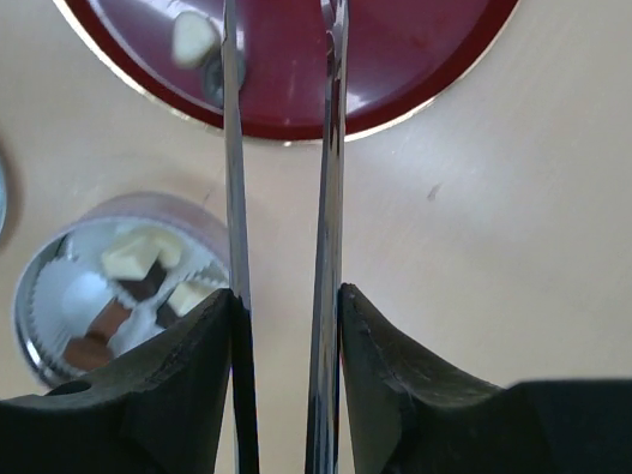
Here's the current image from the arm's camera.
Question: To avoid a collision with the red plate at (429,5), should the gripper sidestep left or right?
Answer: left

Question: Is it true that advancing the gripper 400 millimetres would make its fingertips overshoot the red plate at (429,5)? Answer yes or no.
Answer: yes

